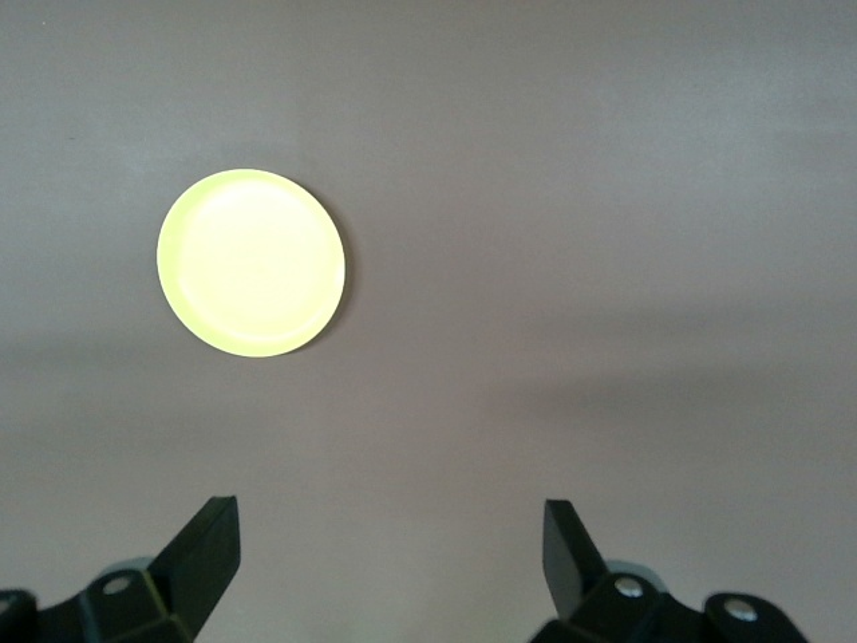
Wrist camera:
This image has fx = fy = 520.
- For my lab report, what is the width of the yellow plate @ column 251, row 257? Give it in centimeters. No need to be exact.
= 19
